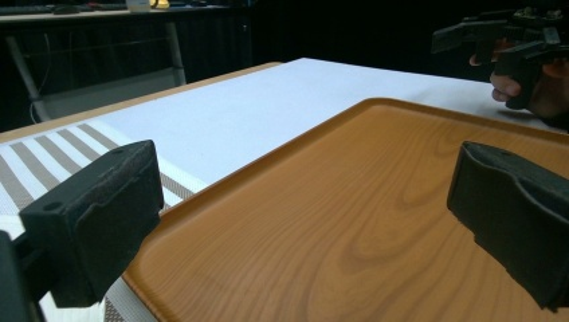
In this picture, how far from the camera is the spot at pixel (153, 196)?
approx. 79mm
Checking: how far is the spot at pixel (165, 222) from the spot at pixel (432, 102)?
approx. 412mm
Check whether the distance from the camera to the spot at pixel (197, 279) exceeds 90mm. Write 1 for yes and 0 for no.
1
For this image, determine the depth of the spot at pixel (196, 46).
approx. 1678mm
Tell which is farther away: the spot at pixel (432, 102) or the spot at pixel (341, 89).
the spot at pixel (341, 89)
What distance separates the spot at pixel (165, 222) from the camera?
approx. 199mm
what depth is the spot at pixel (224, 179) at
approx. 236mm
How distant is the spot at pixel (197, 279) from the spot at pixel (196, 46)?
approx. 1739mm
